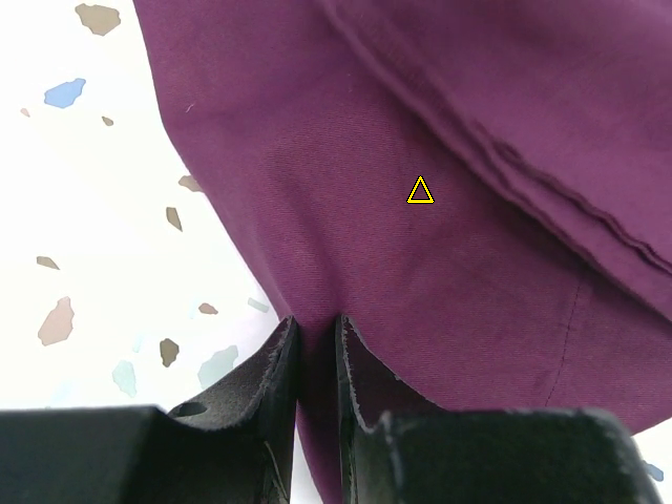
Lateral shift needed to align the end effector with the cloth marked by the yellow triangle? right: 1.6 inches
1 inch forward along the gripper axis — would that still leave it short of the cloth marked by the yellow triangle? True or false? true
